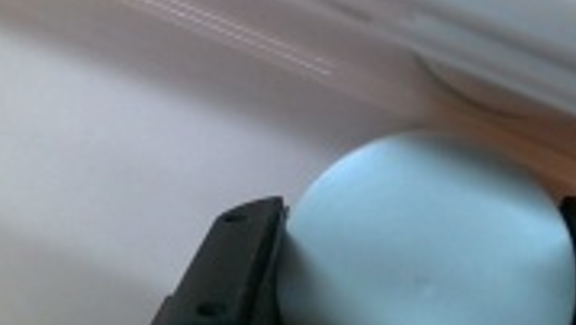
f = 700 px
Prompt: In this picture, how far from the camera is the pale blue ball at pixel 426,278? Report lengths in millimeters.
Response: Approximately 85mm

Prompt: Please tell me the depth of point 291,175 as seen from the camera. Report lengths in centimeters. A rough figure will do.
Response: Approximately 17cm

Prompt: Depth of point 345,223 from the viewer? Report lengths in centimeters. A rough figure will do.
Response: Approximately 9cm

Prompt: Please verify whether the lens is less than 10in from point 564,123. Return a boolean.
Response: True

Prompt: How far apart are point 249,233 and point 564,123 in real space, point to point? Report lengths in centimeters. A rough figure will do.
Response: Approximately 9cm

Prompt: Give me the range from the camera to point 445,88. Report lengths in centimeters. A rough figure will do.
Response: Approximately 15cm

